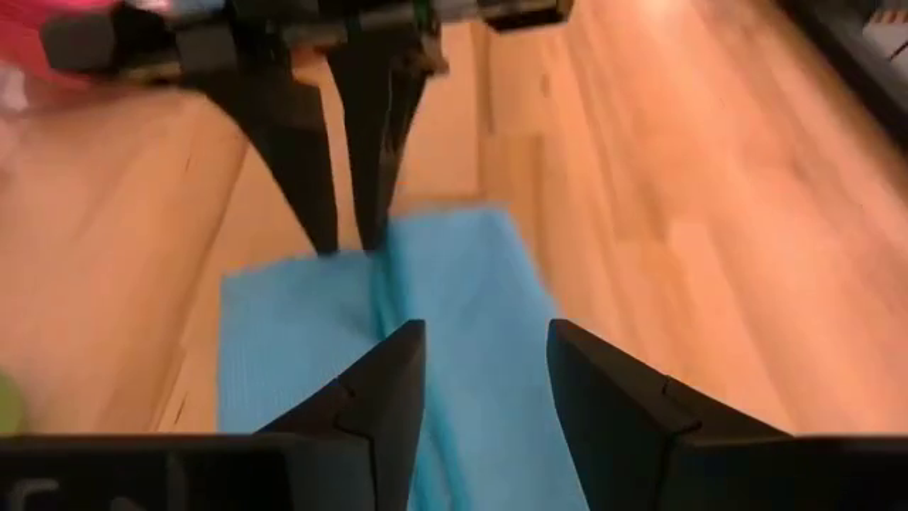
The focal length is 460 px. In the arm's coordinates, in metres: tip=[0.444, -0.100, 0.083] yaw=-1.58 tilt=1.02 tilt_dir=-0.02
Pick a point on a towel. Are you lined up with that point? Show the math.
Towel: at (468, 305)
Going straight down, the gripper lands at: (475, 442)
Error right in the picture ≈ -0.002 m
Error up in the picture ≈ 0.059 m
Picture right, in the arm's axes = (cos(yaw), sin(yaw)) = (cos(-1.58), sin(-1.58)) = (-0.009, -1.000)
Picture up, in the arm's axes = (-sin(yaw), cos(yaw)) = (1.000, -0.009)
Move = error right * picture right + error up * picture up = -0.002 * (-0.009, -1.000) + 0.059 * (1.000, -0.009) = (0.059, 0.001) m
Target = tip + move = (0.444, -0.100) + (0.059, 0.001) = (0.503, -0.099) m
Length of the move = sqrt(0.059^2 + 0.001^2) = 0.059 m
Lined up (within 0.02 m)? 0.059 >= 0.02, so no
